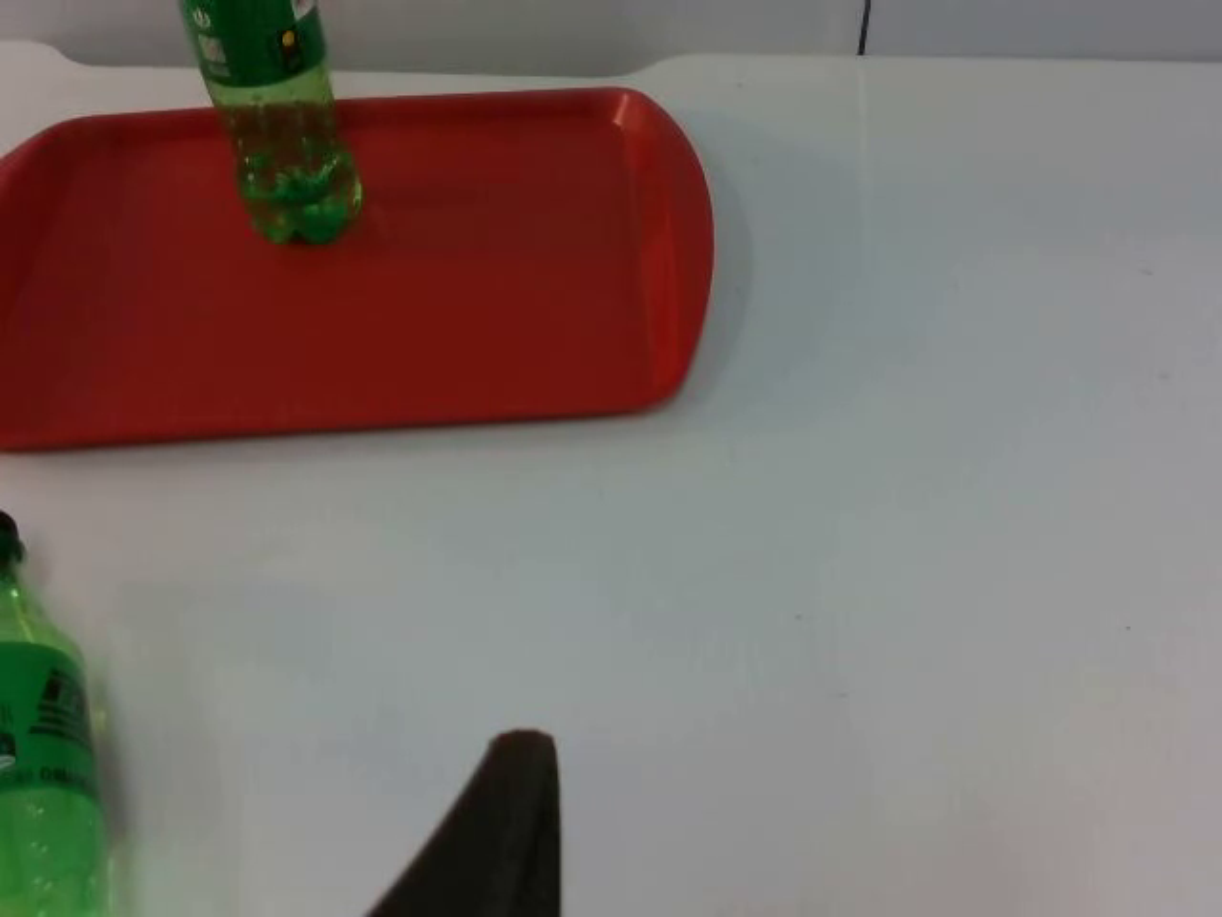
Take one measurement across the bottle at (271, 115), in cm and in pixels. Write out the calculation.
Physical size: about 5.3 cm
Edges: (226, 127), (334, 101)
Size in pixels = sqrt((334 - 226)^2 + (127 - 101)^2) = 111 px
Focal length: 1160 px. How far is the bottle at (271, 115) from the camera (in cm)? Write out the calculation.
Depth = focal length * physical size / size in pixels = 1160 * 5.3 / 111 = 55.4 cm
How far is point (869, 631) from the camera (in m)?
0.456
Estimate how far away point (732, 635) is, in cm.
45.6
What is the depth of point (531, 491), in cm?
50.6
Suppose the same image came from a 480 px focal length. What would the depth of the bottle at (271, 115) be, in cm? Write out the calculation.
Depth = focal length * physical size / size in pixels = 480 * 5.3 / 111 = 22.9 cm
